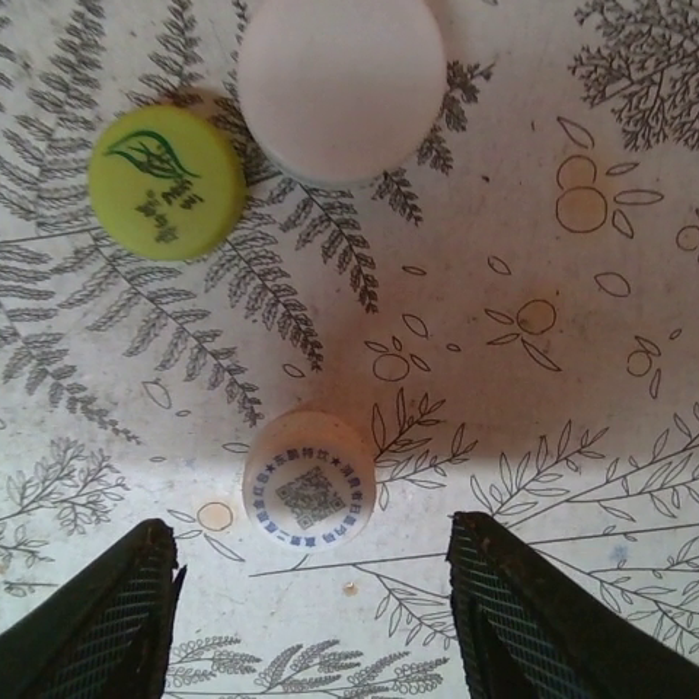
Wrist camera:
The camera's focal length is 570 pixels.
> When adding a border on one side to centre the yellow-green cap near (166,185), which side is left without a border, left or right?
Right
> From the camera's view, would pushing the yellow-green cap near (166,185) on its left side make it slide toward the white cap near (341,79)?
Yes
